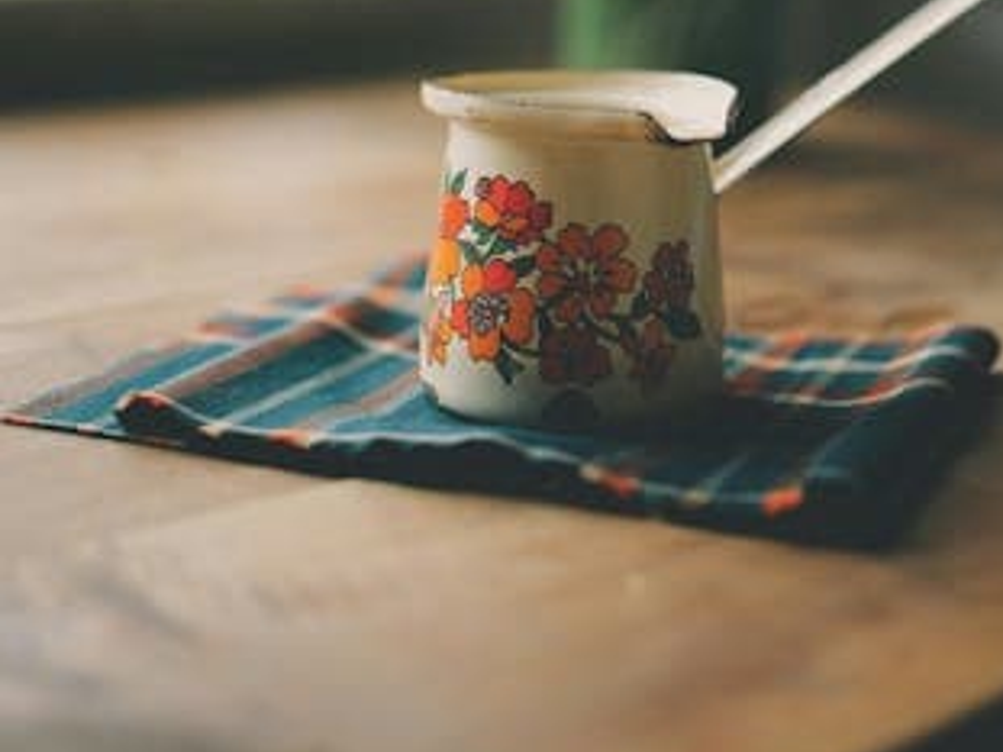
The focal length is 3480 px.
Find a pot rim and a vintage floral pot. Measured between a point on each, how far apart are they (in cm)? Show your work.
Pot rim: pixel (588, 104), depth ≈ 92.8 cm
Vintage floral pot: pixel (575, 246), depth ≈ 91.1 cm
Gap in the image plane ≈ 3.6 cm
Depth gap = 92.8 - 91.1 = 1.7 cm
Distance = √(gap in the image plane² + depth gap²) = √(3.6² + 1.7²) = 4.0 cm
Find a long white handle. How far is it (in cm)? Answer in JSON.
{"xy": [953, 4], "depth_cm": 93.4}
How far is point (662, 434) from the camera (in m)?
0.921
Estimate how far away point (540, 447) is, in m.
0.900
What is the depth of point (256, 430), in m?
0.916
